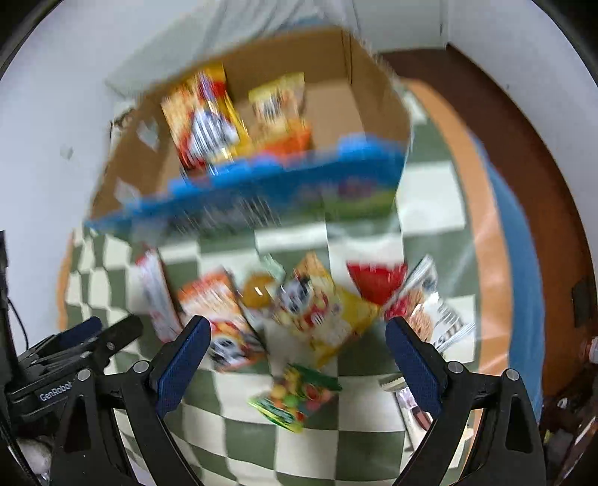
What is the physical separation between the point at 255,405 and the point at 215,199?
0.227 metres

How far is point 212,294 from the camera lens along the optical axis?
245mm

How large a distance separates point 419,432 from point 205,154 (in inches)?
16.36

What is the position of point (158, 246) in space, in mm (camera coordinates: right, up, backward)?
(-197, 8, -285)

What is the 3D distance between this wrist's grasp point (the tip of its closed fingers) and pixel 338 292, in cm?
9.7

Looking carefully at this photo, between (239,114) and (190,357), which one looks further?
(239,114)

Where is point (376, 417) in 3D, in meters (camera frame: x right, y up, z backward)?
(0.086, -0.179, -0.192)

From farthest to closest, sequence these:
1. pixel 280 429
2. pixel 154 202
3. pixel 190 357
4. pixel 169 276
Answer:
pixel 169 276, pixel 280 429, pixel 154 202, pixel 190 357

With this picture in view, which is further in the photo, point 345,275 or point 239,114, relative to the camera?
point 239,114

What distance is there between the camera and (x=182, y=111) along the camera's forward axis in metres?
0.256

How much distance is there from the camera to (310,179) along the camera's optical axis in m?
0.157

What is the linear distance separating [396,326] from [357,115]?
0.910 feet

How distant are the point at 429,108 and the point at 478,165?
0.110 metres

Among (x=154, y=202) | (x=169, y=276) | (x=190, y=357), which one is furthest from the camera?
(x=169, y=276)

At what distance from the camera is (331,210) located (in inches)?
8.28

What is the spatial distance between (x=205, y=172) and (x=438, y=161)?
29.7 centimetres

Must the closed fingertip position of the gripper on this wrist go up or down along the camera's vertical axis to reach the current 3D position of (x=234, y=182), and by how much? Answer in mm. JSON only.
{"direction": "up", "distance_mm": 85}

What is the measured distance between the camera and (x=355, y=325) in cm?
20.7

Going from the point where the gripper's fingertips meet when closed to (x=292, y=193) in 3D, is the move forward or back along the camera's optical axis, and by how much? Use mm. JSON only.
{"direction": "forward", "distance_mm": 46}

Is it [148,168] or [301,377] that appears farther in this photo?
[148,168]

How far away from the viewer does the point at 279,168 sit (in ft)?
0.465

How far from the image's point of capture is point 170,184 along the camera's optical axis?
0.307m

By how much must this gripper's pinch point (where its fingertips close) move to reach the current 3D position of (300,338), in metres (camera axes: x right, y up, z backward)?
(0.001, -0.052, -0.096)

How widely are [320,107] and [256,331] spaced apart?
0.304 m

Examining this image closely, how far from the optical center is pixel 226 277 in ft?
0.803

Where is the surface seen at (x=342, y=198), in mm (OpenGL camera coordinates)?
(38, 45, -188)

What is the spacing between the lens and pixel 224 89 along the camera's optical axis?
26.8 cm
